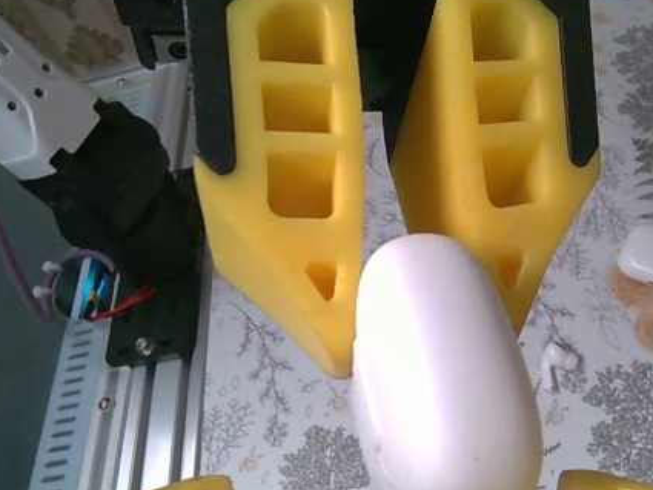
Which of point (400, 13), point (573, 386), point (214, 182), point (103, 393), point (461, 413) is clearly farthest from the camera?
point (103, 393)

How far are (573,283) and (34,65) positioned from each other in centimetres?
37.7

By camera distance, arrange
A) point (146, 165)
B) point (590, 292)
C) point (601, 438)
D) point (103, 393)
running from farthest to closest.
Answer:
point (103, 393)
point (146, 165)
point (590, 292)
point (601, 438)

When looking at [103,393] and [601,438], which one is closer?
[601,438]

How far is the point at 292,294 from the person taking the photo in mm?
90

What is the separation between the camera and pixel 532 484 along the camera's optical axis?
0.072 m

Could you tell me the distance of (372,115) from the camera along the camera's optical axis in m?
0.563

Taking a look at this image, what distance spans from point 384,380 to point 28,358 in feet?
1.681

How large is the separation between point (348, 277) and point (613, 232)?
39.5 cm

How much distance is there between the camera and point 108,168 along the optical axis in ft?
1.379

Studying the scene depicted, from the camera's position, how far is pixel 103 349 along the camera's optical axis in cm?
49.8

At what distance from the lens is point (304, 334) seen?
0.095 meters

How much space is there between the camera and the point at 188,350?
469mm

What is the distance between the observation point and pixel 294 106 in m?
0.097

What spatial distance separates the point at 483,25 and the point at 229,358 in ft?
1.285

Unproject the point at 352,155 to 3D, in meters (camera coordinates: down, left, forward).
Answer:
(-0.014, -0.004, 0.093)

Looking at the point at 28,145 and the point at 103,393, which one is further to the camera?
the point at 103,393

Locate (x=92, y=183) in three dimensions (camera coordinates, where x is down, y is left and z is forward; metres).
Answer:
(-0.040, 0.153, 0.414)

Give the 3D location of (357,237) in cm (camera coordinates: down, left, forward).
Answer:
(-0.1, -0.5, 9.1)

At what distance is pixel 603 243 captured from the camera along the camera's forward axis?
0.422 meters

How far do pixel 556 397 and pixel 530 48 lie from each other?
0.319 metres

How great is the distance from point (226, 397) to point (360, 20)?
358mm
